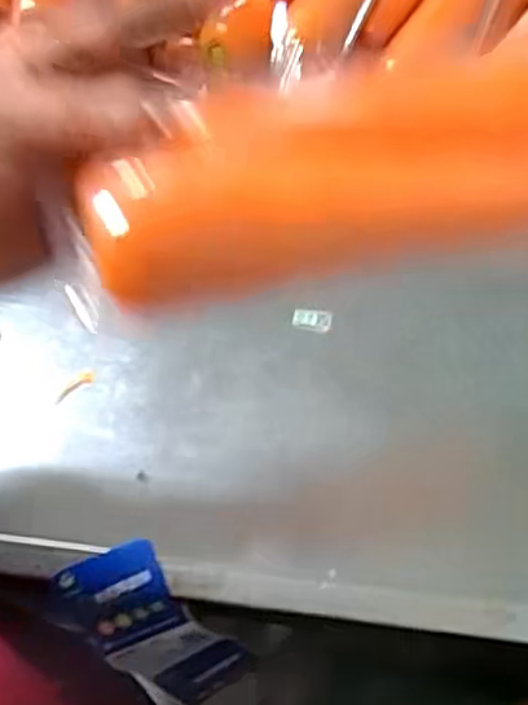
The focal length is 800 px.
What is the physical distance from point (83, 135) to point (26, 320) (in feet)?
1.001

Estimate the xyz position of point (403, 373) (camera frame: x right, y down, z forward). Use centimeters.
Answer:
(9.2, 1.5, 52.9)

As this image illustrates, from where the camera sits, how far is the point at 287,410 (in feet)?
1.740

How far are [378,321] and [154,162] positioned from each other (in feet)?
0.948

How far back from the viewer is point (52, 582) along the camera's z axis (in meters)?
0.456

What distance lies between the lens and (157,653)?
0.463 metres

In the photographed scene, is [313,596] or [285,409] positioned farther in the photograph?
[285,409]

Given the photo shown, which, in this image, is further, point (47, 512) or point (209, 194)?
point (47, 512)

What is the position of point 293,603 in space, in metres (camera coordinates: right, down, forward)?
(0.016, 0.141, 0.435)

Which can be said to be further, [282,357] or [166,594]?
[282,357]

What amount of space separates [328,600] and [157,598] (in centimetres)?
9.7

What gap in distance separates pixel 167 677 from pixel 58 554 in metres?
0.109

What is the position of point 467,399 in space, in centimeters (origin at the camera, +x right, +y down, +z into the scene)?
(13.3, 3.1, 51.4)

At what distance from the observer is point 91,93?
298 millimetres

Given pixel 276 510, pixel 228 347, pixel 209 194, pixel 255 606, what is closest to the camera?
pixel 209 194

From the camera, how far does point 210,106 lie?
0.296m

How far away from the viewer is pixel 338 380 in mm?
536

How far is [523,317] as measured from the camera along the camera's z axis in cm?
52.5

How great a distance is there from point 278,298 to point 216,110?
267 millimetres

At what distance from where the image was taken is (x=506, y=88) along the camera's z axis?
0.308 m

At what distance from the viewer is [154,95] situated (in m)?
0.298

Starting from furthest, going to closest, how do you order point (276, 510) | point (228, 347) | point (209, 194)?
point (228, 347) > point (276, 510) > point (209, 194)

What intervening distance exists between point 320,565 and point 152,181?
0.856 ft
